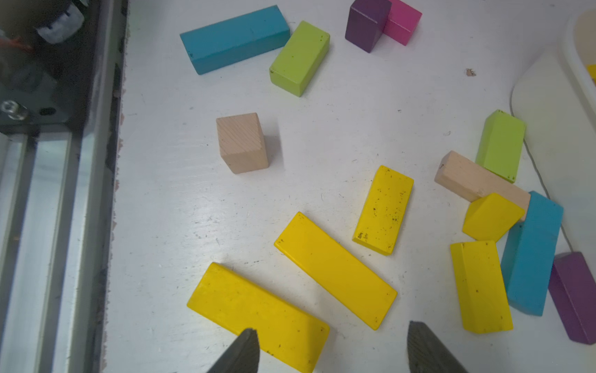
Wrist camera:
Prompt: which is nearer, the desk at pixel (184, 209) or the long yellow bar at pixel (256, 318)
Response: I'd say the long yellow bar.

Prompt: From this vantage point, how far off is the spot at (389, 75)?
Response: About 0.231 meters from the camera.

Prompt: Please determine how far apart the long yellow bar at pixel (256, 318) and the desk at pixel (184, 209) are.
Response: Best guess: 0.093 meters.

Prompt: What's the range from the camera to the spot at (475, 358)?
Response: Roughly 0.157 meters from the viewpoint.

Prompt: ok so the spot at (382, 291) and the spot at (393, 163), which one is further away from the camera in this shot
Response: The spot at (393, 163) is deeper.

Prompt: Depth of the spot at (193, 246) from the viewer?
Response: Roughly 0.175 meters.

Prompt: Can you estimate how far the spot at (382, 291) is from the spot at (193, 246)?
Response: approx 0.141 meters

